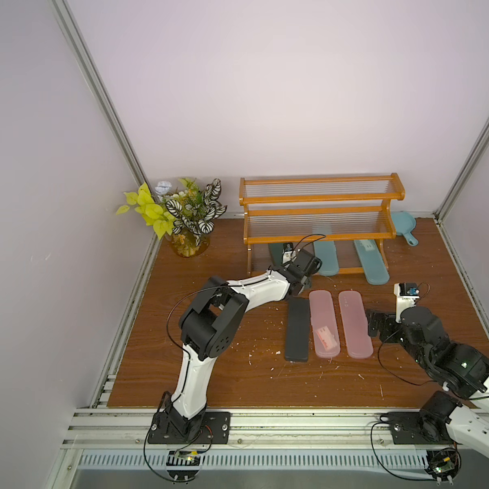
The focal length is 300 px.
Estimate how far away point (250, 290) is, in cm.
59.2
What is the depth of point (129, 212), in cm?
91.9
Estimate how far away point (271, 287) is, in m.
0.651
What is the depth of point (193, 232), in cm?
91.1
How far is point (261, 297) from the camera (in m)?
0.621
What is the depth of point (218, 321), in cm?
53.2
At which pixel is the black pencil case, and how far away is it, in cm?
(298, 316), 92.4 cm
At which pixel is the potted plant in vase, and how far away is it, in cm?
(186, 211), 90.4 cm
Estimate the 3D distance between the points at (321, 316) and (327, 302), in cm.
5.6
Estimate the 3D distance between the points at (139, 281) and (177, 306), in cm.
67.2
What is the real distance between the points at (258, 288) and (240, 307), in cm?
9.4
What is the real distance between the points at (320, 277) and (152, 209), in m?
0.590
